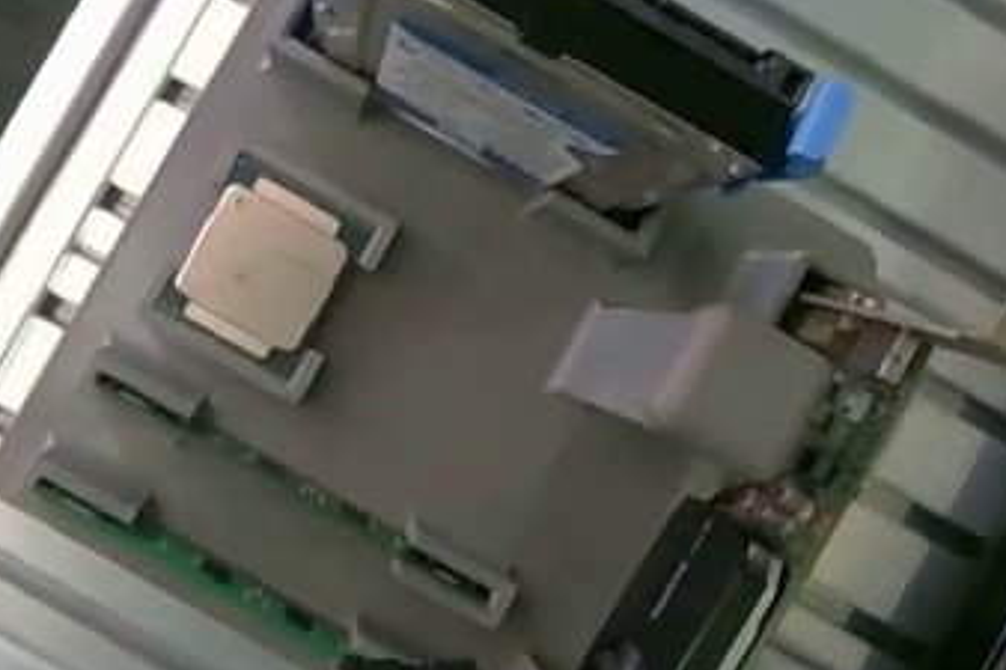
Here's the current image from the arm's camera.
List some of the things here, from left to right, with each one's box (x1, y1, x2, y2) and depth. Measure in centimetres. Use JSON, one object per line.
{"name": "green RAM stick", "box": [39, 479, 348, 658], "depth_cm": 35.1}
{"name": "green RAM stick", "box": [95, 372, 497, 610], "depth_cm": 35.5}

